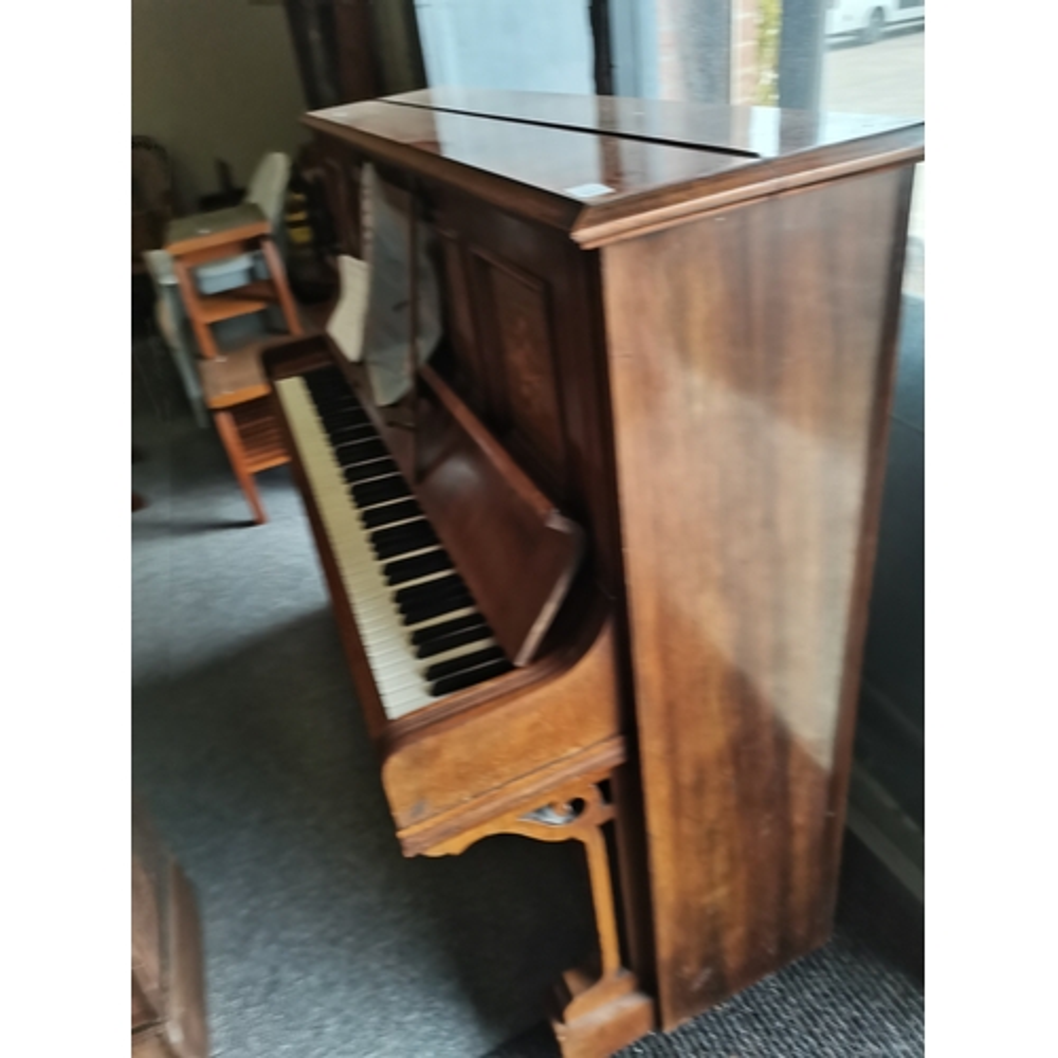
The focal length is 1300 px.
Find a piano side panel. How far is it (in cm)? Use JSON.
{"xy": [750, 555], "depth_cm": 189.2}
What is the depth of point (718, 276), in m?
1.68
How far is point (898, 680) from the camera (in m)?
2.42
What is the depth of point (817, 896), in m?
2.35
